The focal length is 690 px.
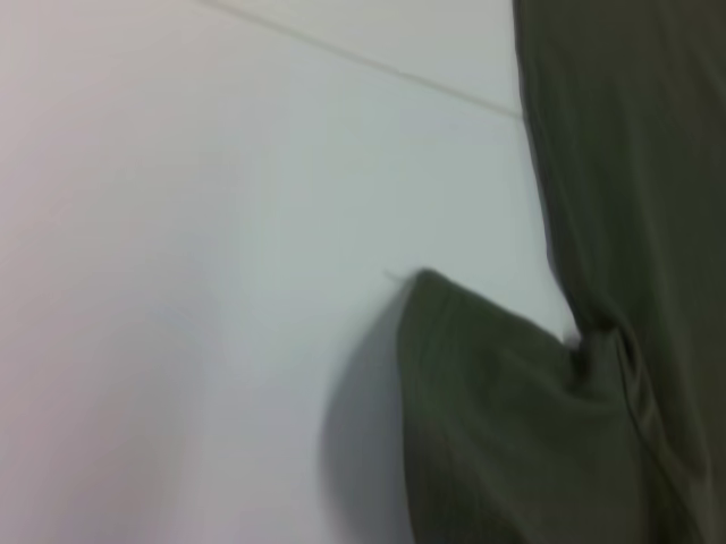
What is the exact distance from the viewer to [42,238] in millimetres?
240

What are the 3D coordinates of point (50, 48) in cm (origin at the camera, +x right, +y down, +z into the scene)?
(-12.2, -9.2, 28.0)

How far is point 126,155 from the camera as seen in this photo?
26.8 centimetres

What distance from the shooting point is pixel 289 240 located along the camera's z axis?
275mm

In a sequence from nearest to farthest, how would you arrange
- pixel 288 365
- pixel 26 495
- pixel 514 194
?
pixel 26 495 < pixel 288 365 < pixel 514 194

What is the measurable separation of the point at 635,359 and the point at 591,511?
2.88 inches

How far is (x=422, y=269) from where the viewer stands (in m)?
0.291

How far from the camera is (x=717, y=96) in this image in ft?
1.424

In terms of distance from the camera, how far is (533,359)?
28.5 centimetres

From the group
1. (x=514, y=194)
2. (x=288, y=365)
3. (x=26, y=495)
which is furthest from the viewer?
(x=514, y=194)

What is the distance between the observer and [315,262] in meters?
0.274

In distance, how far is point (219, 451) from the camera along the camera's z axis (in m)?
0.226

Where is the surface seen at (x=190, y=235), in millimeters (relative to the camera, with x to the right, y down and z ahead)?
(-62, -16, 260)

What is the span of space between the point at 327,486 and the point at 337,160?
0.464 feet

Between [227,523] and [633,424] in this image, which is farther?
[633,424]

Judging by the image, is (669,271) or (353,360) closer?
(353,360)

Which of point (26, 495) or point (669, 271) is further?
point (669, 271)

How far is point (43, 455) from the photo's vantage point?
0.683ft

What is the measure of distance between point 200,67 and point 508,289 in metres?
0.166

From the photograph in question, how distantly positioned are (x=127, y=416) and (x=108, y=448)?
0.037 ft

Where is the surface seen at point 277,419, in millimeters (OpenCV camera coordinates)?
(-27, 49, 238)

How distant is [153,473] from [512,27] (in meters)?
0.314

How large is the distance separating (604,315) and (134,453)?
206 mm
